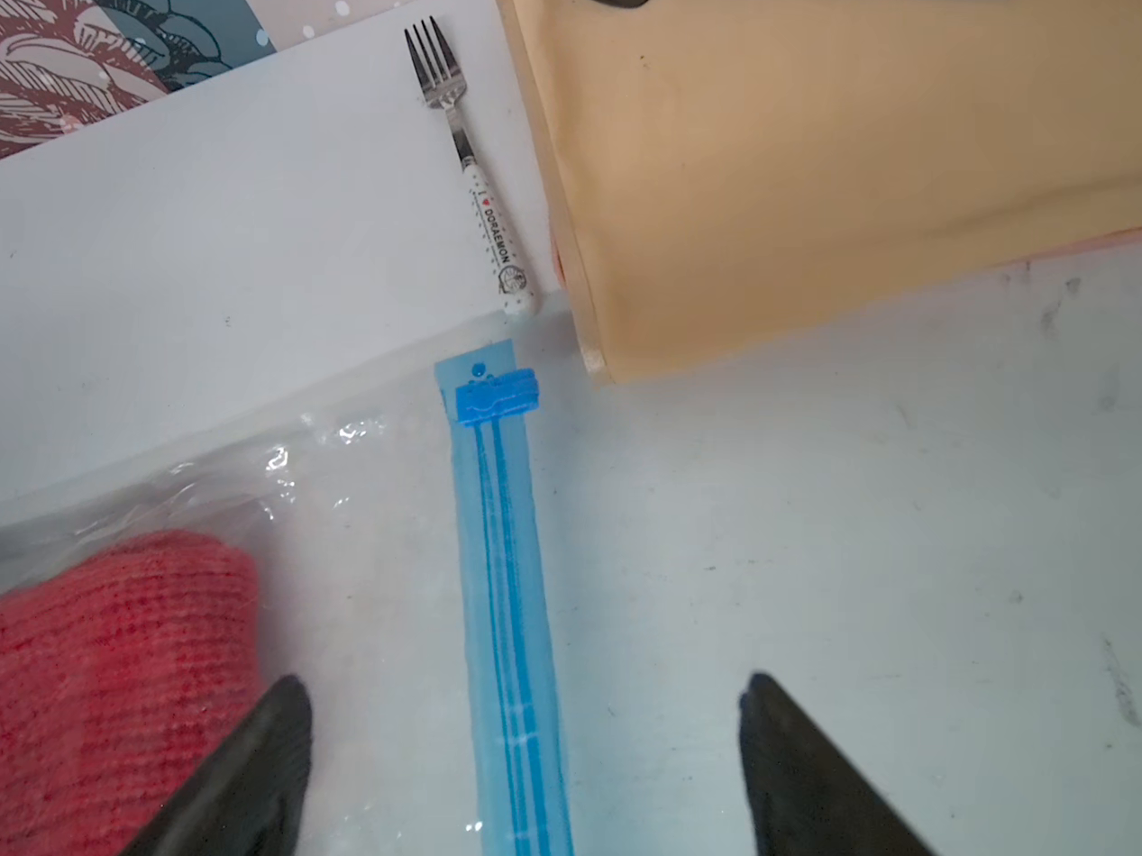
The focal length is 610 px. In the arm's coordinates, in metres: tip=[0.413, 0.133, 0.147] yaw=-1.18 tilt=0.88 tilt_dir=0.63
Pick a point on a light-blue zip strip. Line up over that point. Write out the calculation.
Light-blue zip strip: at (487, 385)
Spot straight below the gripper: (616, 660)
Error right in the image ≈ -0.038 m
Error up in the image ≈ 0.087 m
Image right, in the arm's axes = (cos(yaw), sin(yaw)) = (cos(-1.18), sin(-1.18)) = (0.381, -0.925)
Image up, in the arm's axes = (-sin(yaw), cos(yaw)) = (0.925, 0.381)
Move = error right × image right + error up × image up = -0.038 × (0.381, -0.925) + 0.087 × (0.925, 0.381) = (0.066, 0.068) m
New position = tip + move = (0.413, 0.133) + (0.066, 0.068) = (0.479, 0.201) m
Distance to move = √(0.066² + 0.068²) = 0.095 m
Lined up to begin with (within 0.02 m)? 0.095 ≥ 0.02, so no
